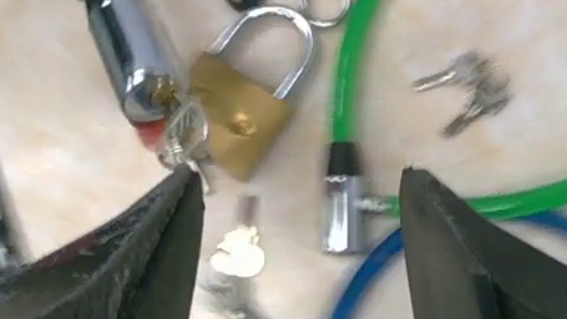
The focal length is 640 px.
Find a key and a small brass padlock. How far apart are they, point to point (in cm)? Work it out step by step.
Key: pixel (468, 65), depth: about 35.9 cm
Small brass padlock: pixel (247, 110), depth: about 35.6 cm
Gap in the image plane: about 12.6 cm
Depth gap = 35.9 - 35.6 = 0.3 cm
Total distance = sqrt(gap in the image plane^2 + depth gap^2) = sqrt(12.6^2 + 0.3^2) = 12.6 cm
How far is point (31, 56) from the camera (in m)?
0.406
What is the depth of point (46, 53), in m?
0.405
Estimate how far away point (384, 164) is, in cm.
35.2
